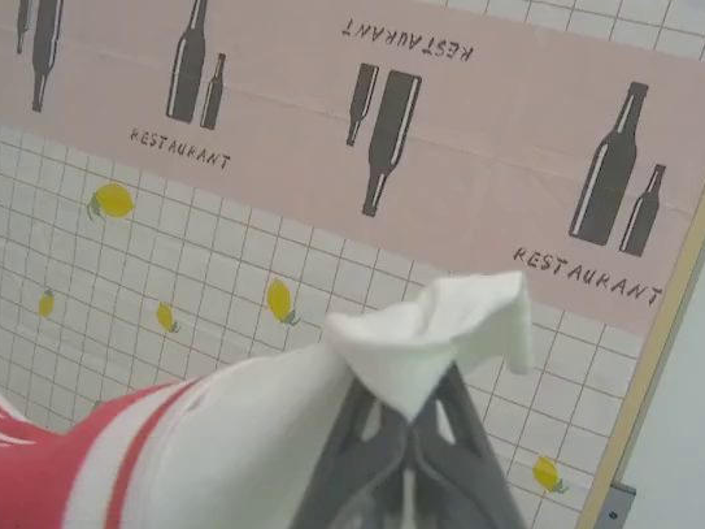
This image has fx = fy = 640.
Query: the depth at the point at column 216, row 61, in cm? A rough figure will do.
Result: 93 centimetres
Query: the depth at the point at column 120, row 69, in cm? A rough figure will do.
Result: 99 centimetres
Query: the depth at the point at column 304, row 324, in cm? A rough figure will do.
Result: 90 centimetres
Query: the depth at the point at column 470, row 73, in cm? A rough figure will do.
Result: 79 centimetres
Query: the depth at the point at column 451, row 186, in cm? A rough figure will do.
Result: 81 centimetres
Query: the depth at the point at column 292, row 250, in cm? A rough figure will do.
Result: 90 centimetres
